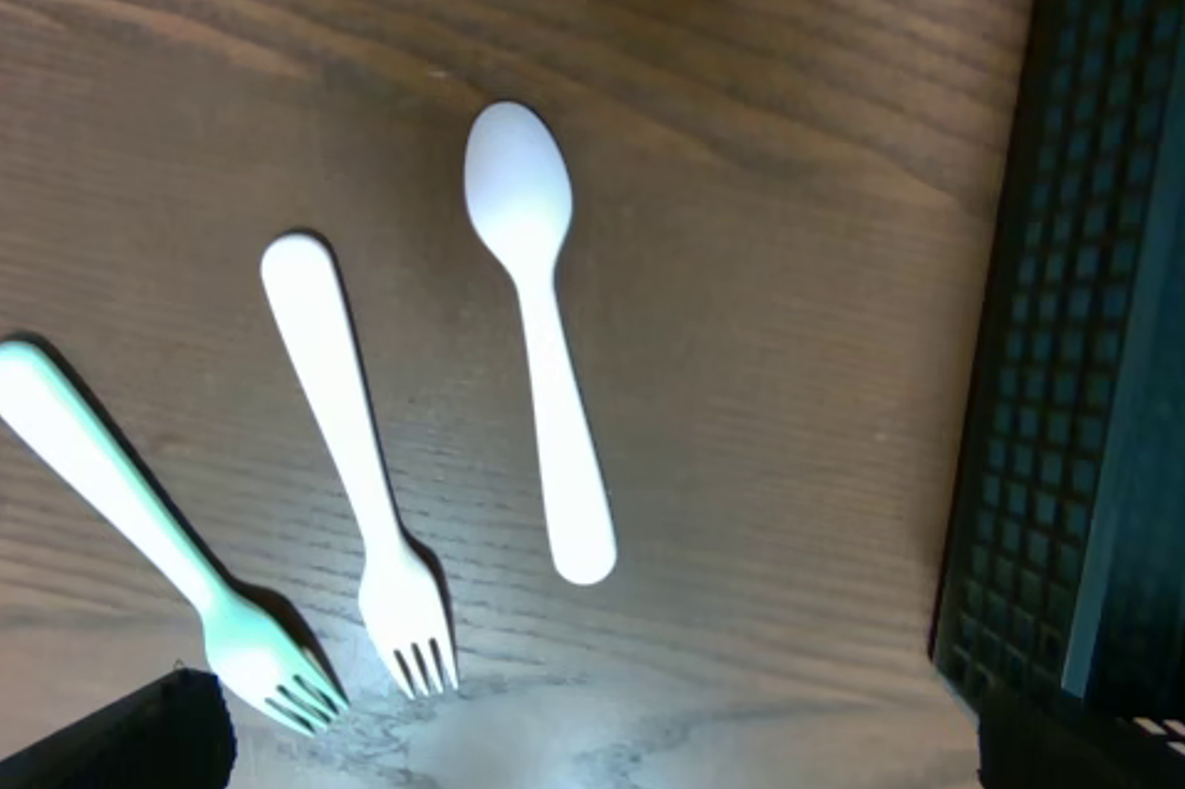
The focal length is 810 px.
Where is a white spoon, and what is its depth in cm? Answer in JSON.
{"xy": [518, 179], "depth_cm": 25.8}
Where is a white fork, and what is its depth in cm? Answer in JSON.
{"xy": [402, 602], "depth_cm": 27.1}
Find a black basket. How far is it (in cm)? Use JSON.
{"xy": [1161, 557], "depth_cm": 30.0}
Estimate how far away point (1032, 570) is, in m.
0.241
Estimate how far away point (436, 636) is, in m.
0.275
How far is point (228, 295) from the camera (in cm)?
25.7
